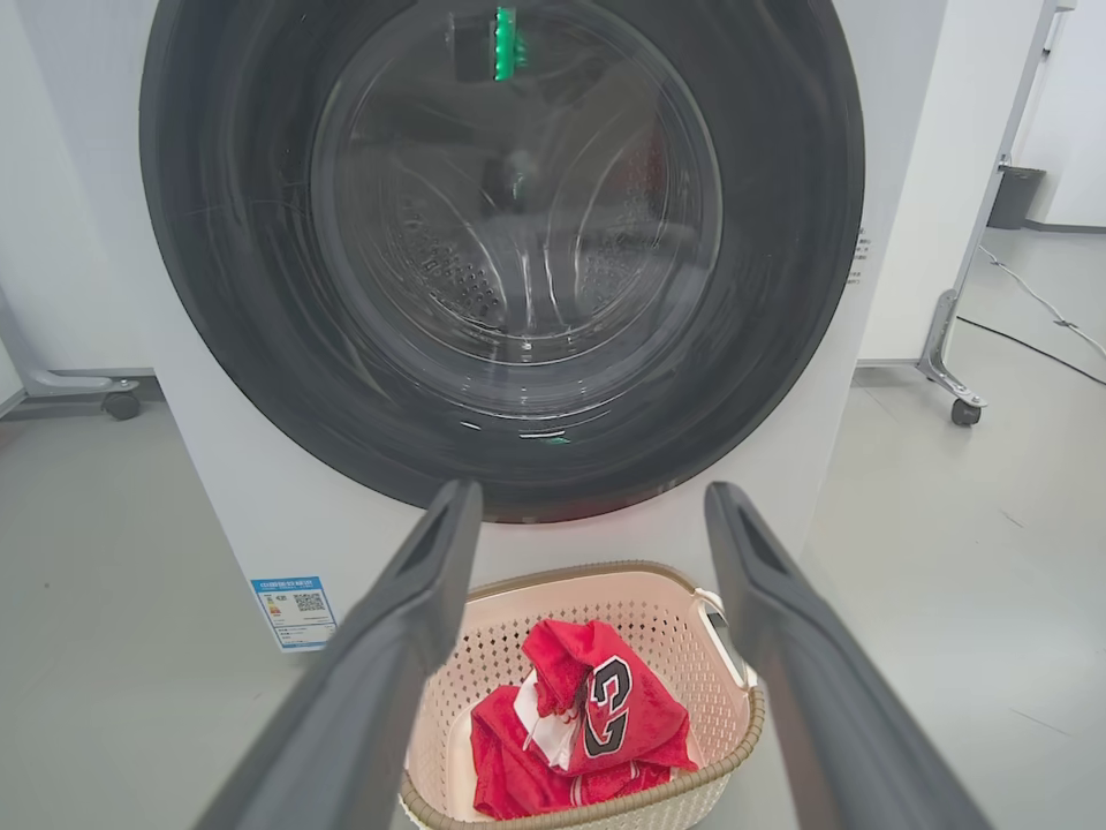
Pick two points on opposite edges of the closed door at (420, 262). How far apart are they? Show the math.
Actual size ~ 45.3 cm
Endpoints: (165, 262), (850, 262)
Apparent size = 850 - 165 = 685 px
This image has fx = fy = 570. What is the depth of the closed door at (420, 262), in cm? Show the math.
Distance = focal length * actual size / apparent size = 570 * 45.3 / 685 = 37.7 cm
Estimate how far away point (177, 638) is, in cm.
63.3
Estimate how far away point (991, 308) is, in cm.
178.7
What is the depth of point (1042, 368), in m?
1.396
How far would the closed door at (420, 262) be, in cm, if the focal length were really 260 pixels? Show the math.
Distance = focal length * actual size / apparent size = 260 * 45.3 / 685 = 17.2 cm
